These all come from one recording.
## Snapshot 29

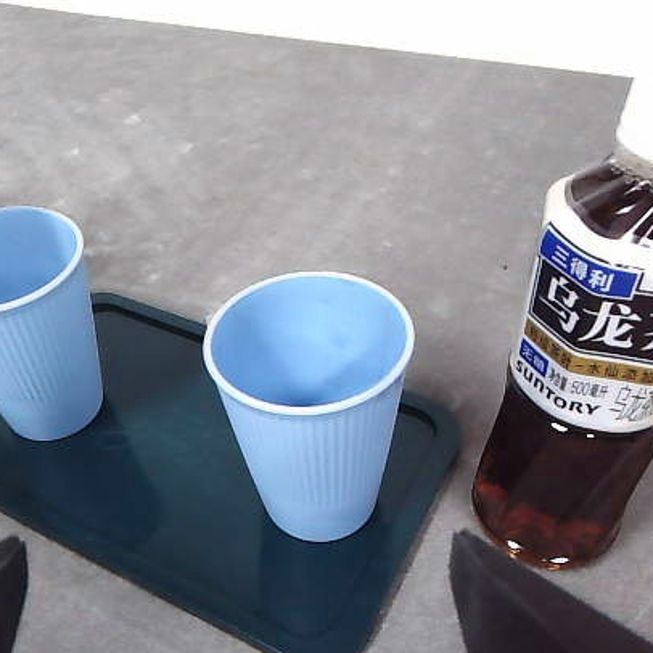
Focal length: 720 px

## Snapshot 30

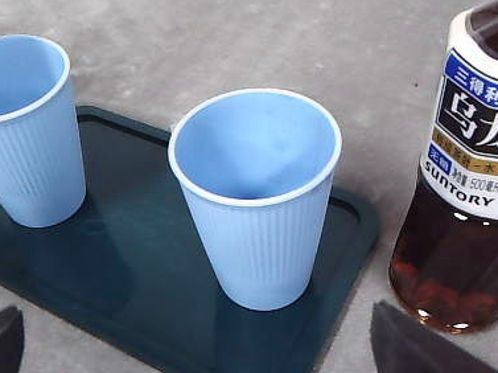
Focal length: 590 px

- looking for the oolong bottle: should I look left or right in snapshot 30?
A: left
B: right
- B
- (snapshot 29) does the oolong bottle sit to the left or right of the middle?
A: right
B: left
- A
